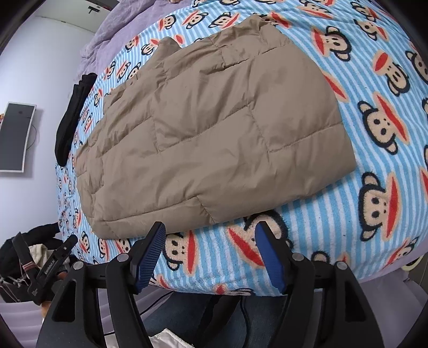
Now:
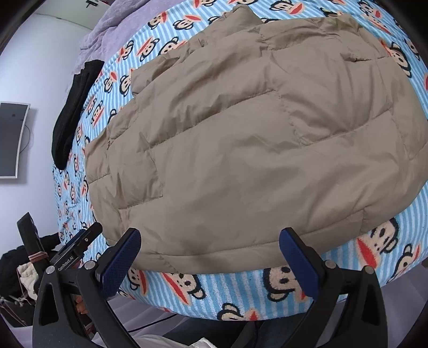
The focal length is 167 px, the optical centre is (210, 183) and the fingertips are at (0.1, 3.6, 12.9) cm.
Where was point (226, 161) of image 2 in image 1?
[122, 163]
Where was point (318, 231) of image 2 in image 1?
[165, 209]
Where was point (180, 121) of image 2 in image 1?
[112, 140]
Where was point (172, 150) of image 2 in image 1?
[108, 157]
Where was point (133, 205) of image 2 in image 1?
[97, 191]
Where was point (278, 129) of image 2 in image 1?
[146, 143]
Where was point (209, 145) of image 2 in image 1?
[119, 154]
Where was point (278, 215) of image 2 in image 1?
[143, 195]
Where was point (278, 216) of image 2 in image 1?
[143, 196]
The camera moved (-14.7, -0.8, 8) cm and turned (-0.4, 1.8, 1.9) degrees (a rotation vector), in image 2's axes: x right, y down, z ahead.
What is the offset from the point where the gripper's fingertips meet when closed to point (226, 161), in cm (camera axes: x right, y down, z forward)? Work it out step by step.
Match in image 1: (122, 163)
Lens distortion: too large to triangulate
Depth ≈ 13.4 cm
Right of the camera = (x - centre x) * depth / focal length = (226 - 210) * 13.4 / 167 = 1.3 cm
Down from the camera = (y - centre y) * depth / focal length = (161 - 183) * 13.4 / 167 = -1.8 cm
Offset = (right, down, depth) - fingertips = (1.3, -1.8, 13.4) - (0.1, 3.6, 12.9) = (1.2, -5.4, 0.5) cm
If I closed now, would that point be between the fingertips? no
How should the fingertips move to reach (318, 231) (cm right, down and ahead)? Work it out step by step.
Match in image 1: (165, 209)
Lens distortion: too large to triangulate
Depth ≈ 11.1 cm
Right of the camera ≈ 8.9 cm
Down from the camera ≈ 4.0 cm
Offset = (right, down, depth) - fingertips = (8.9, 4.0, 11.1) - (0.1, 3.6, 12.9) = (8.8, 0.4, -1.8) cm
If I closed now, would that point be between the fingertips? no
